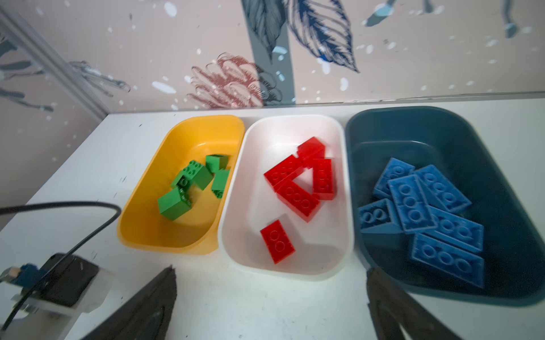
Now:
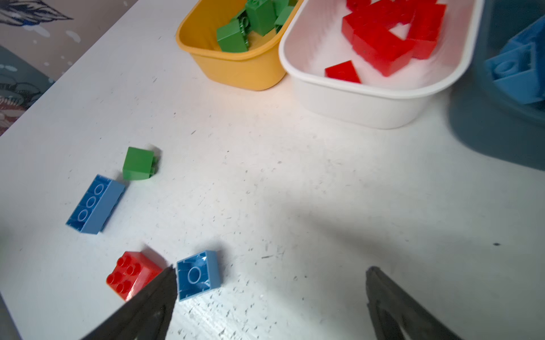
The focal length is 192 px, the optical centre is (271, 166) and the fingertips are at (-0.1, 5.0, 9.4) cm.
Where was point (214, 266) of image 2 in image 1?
out of view
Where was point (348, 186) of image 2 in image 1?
out of view
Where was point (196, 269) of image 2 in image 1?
out of view
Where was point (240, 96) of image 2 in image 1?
[191, 262]
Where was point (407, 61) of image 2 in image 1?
[318, 206]
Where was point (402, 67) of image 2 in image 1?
[316, 211]
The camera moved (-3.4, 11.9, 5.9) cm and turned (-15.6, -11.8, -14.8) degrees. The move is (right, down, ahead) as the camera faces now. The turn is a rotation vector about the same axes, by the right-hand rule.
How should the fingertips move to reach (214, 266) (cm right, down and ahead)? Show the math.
Same point in image 1: out of view, so can't triangulate
Depth: about 18.1 cm
Right of the camera: about -5.4 cm
Down from the camera: about 8.9 cm
Offset = (right, down, depth) - fingertips = (-5.4, 8.9, 18.1) - (-0.1, 5.0, 9.4) = (-5.3, 3.9, 8.7) cm
Is that point where the fingertips would close? no
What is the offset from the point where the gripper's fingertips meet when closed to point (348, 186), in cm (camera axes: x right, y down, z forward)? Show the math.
Same point in image 1: out of view, so can't triangulate
Depth: about 19.5 cm
Right of the camera = (x - centre x) * depth / focal length = (348 - 271) * 19.5 / 192 = 7.8 cm
Down from the camera = (y - centre y) * depth / focal length = (186 - 166) * 19.5 / 192 = 2.0 cm
Offset = (right, down, depth) - fingertips = (7.8, 2.0, 19.5) - (-0.1, 5.0, 9.4) = (7.9, -3.0, 10.1) cm
Is that point where the fingertips would close? no
